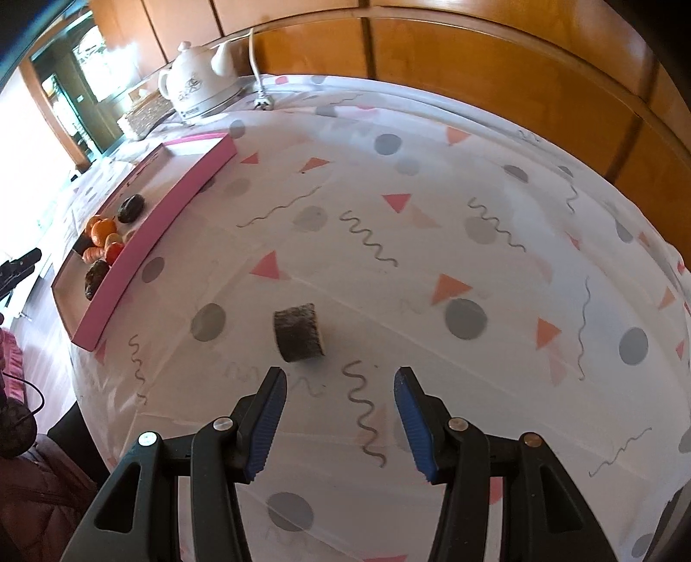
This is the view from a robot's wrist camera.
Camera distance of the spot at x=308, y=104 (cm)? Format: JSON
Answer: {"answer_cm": 32.8}
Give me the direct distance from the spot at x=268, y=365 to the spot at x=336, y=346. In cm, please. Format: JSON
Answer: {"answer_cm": 4.7}
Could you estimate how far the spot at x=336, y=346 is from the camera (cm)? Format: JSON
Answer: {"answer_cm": 16.9}
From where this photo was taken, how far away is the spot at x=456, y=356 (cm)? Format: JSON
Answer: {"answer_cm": 15.7}
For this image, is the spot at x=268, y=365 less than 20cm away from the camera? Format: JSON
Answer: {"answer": true}
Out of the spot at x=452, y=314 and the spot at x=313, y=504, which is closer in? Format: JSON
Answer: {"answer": "spot at x=313, y=504"}
